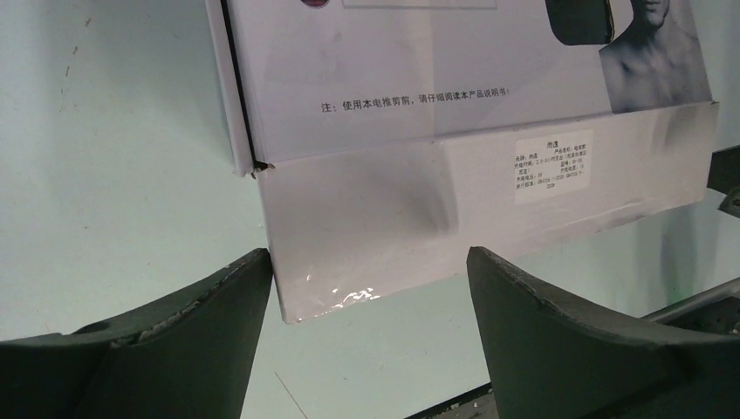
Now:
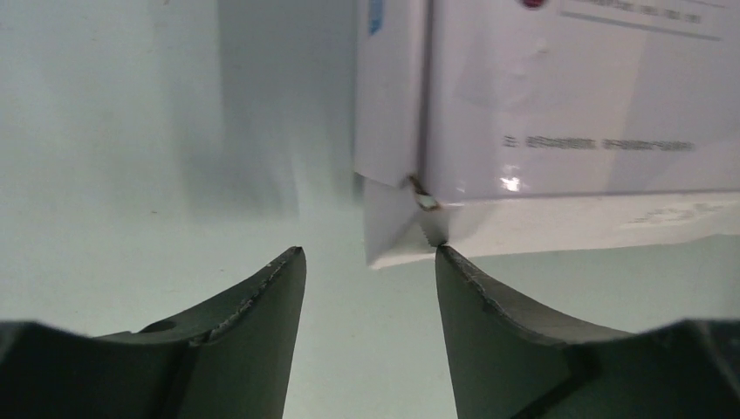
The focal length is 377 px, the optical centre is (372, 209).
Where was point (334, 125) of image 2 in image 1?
[213, 138]
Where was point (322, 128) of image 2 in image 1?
[204, 142]
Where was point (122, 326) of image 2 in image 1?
[71, 315]
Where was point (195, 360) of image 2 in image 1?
on the gripper
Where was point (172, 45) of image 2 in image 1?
[71, 99]
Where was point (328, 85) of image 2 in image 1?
[202, 109]
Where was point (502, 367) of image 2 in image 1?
on the gripper
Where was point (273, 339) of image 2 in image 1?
on the gripper
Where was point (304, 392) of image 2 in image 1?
hidden
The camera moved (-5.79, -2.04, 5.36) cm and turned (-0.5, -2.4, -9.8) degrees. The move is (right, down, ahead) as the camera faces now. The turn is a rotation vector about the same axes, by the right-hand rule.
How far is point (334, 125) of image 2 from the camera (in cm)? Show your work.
In image 1: (213, 138)
Lens distortion: small
With the camera's turn undone = (213, 138) rotated by (0.5, 2.4, 9.8) degrees = (245, 111)
Parallax in x = 245 - 334 = -89 px
Pixels from centre = 245 - 372 = -127 px
Depth = (focal length · move right - pixels from centre · move ahead) / parallax = (377 · (-5.79) - (-127) · 5.36) / (-89) = (-2182.83 - (-680.72)) / (-89) = -1502.11 / (-89) = 16.9 cm
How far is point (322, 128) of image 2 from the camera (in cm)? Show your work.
In image 1: (204, 142)
Lens distortion: small
With the camera's turn undone = (204, 142) rotated by (0.5, 2.4, 9.8) degrees = (236, 114)
Parallax in x = 236 - 322 = -86 px
Pixels from centre = 236 - 372 = -136 px
Depth = (focal length · move right - pixels from centre · move ahead) / parallax = (377 · (-5.79) - (-136) · 5.36) / (-86) = (-2182.83 - (-728.96)) / (-86) = -1453.87 / (-86) = 16.9 cm
